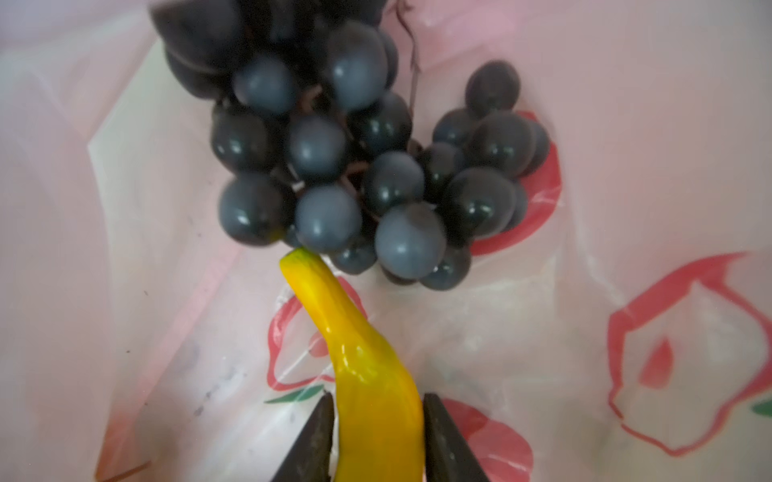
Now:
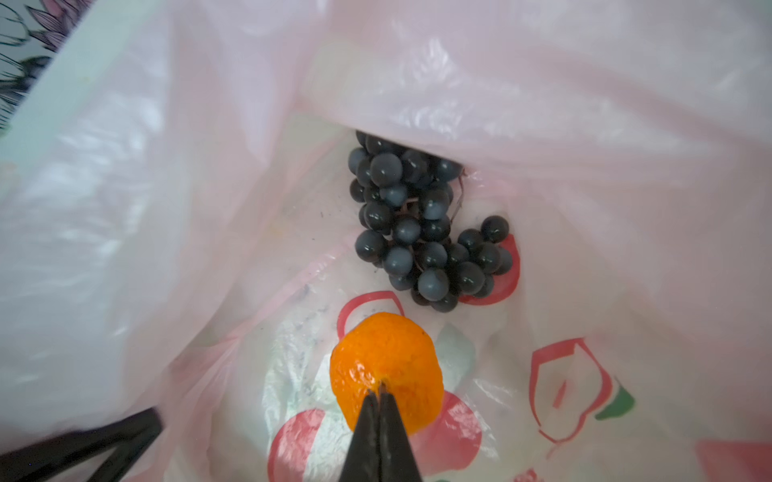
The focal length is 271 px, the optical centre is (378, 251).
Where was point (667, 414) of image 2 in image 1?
out of view
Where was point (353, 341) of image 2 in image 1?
moved
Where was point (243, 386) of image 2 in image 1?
out of view
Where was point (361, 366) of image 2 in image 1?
moved
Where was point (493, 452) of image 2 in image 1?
out of view
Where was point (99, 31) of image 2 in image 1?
out of view
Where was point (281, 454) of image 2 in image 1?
out of view
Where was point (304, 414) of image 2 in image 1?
out of view
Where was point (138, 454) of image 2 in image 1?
out of view
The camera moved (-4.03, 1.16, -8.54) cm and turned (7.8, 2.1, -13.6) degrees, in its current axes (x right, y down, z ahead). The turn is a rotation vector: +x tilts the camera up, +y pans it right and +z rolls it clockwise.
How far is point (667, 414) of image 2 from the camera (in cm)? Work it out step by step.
Match in image 1: out of view, so can't triangulate
Depth ≈ 16.3 cm
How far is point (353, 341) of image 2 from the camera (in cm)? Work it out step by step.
Match in image 1: it moved, so can't triangulate
Depth ≈ 10.7 cm
